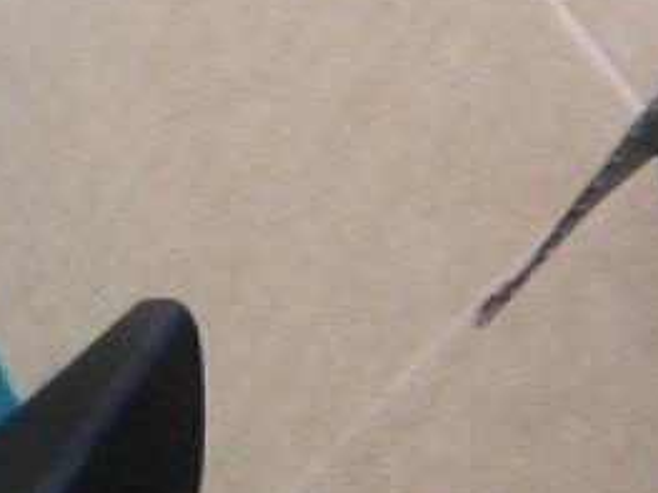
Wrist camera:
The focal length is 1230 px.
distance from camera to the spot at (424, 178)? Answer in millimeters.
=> 291mm
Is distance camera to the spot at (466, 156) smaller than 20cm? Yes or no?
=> No
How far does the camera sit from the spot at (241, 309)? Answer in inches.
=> 13.9in
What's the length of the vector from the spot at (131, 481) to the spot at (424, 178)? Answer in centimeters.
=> 19.3cm
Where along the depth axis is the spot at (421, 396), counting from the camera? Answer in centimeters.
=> 31.1cm
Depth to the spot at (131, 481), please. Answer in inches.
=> 4.1in
